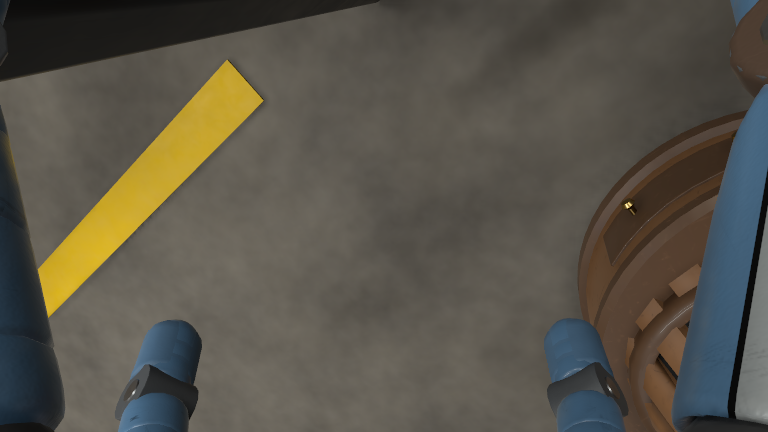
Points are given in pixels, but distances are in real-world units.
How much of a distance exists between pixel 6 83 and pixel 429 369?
1.10 meters

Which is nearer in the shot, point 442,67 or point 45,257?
point 442,67

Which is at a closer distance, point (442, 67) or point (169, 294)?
point (442, 67)

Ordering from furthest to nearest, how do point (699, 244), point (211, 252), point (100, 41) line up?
point (211, 252)
point (699, 244)
point (100, 41)

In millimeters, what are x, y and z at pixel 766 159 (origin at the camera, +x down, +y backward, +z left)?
(-7, -65, -45)

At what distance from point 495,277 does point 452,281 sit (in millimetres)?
87

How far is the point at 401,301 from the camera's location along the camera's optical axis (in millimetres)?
1173

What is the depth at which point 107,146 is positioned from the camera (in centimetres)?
119.1

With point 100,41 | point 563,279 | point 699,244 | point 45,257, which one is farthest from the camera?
point 45,257

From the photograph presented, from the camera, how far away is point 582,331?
0.688 feet

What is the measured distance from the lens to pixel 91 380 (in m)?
1.51

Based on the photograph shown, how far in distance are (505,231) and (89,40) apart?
2.823ft

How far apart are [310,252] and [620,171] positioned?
0.62m

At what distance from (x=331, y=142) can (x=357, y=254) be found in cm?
24.1

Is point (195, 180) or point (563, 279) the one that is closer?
point (563, 279)

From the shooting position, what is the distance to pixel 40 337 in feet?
0.20

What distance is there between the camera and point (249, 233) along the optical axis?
119.5 centimetres

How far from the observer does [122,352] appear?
1434mm

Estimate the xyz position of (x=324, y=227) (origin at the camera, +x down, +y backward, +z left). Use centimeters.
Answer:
(2.4, -114.5, 12.3)

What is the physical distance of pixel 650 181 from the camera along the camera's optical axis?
85.9 centimetres

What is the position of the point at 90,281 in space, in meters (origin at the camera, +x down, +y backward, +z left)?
(0.160, -1.360, 0.719)

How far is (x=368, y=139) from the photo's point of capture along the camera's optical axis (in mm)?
1047

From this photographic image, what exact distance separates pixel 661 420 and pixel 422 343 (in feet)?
1.76
